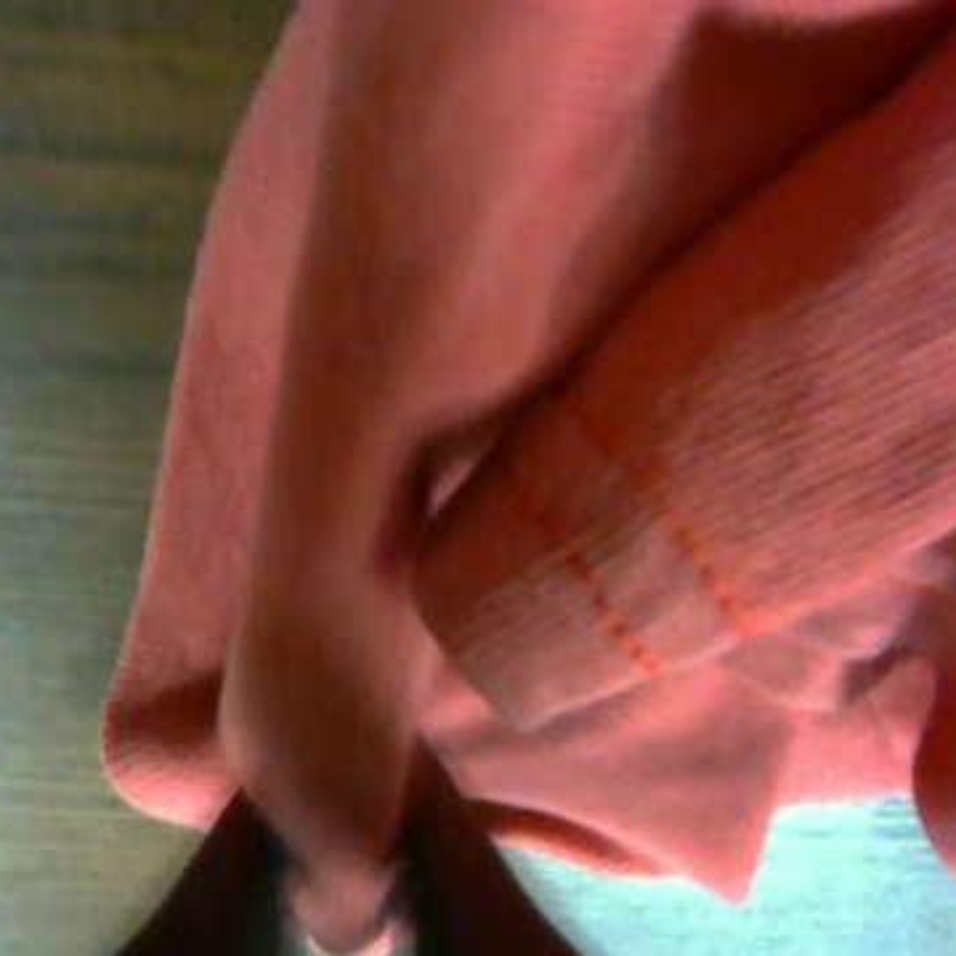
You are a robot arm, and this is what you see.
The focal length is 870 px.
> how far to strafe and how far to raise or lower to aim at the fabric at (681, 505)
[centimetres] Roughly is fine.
Right by 3 cm / up by 3 cm.
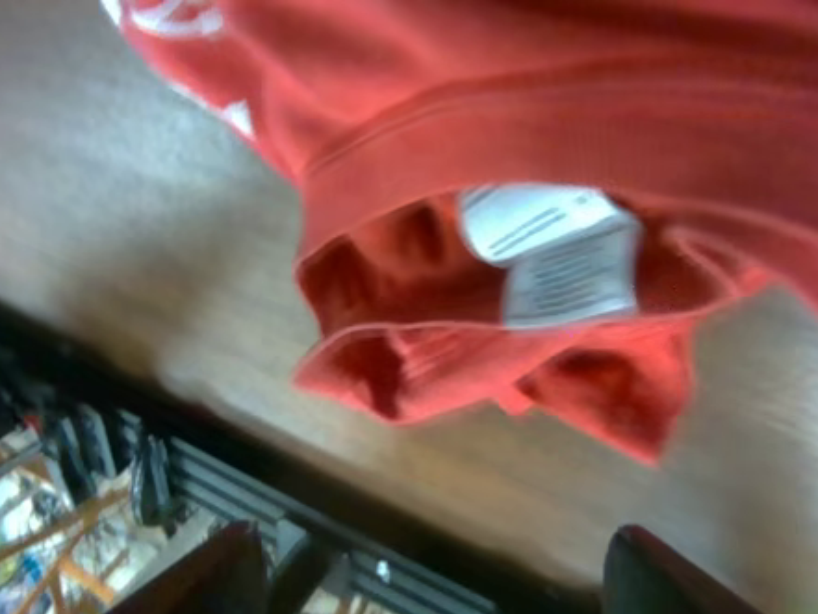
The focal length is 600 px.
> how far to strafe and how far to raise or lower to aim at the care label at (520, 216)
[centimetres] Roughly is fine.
Right by 2 cm / up by 4 cm.
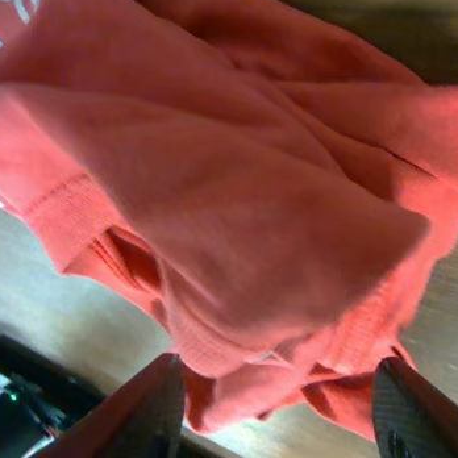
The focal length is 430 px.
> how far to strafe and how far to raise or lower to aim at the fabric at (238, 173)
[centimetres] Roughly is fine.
Left by 1 cm / up by 4 cm.
